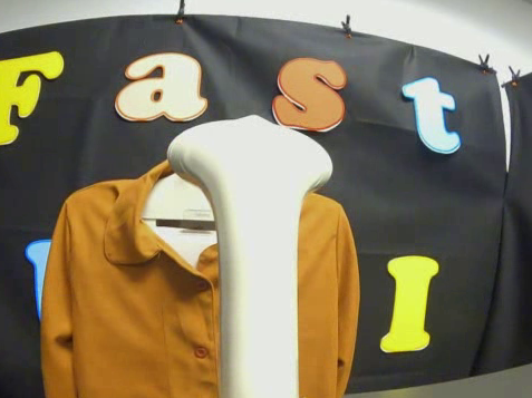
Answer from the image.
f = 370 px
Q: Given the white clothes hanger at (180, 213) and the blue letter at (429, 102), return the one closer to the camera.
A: The white clothes hanger is closer to the camera.
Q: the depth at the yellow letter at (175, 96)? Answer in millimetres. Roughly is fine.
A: The depth is 822 mm.
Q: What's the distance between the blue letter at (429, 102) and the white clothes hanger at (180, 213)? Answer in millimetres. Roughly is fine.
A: About 869 mm.
